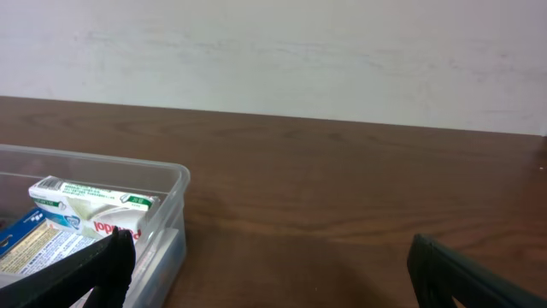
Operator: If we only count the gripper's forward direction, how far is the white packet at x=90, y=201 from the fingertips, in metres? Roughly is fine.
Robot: 0.13 metres from the fingertips.
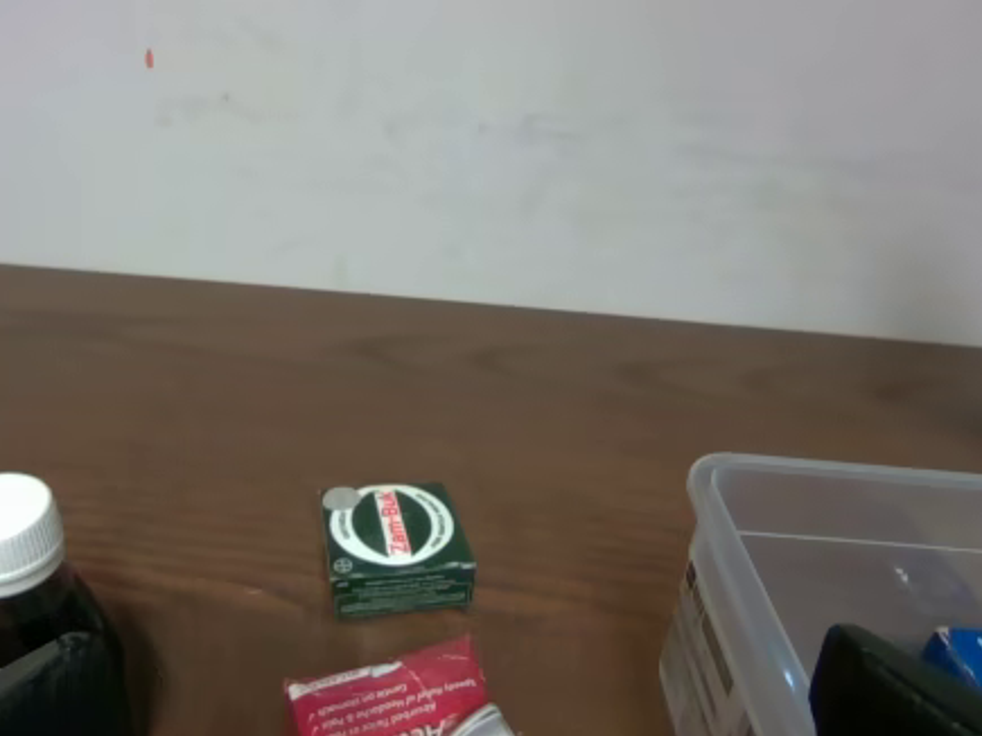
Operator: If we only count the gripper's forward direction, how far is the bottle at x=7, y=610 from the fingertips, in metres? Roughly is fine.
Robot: 0.08 metres from the fingertips.
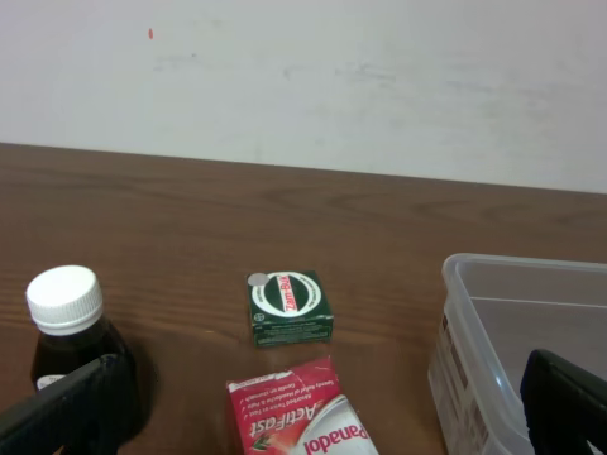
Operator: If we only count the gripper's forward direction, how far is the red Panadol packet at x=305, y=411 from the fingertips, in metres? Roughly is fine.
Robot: 0.10 metres from the fingertips.
